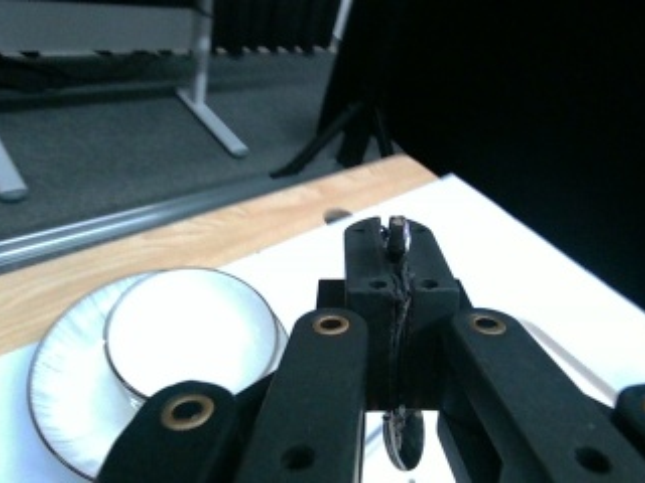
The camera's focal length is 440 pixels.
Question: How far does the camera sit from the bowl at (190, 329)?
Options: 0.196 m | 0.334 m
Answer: 0.334 m

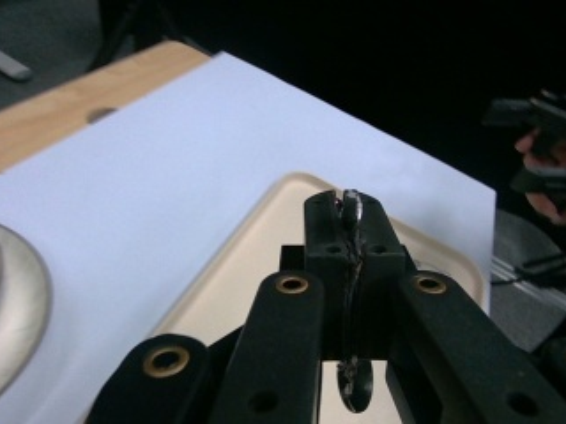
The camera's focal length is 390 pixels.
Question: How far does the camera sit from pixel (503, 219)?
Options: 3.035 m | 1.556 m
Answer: 1.556 m

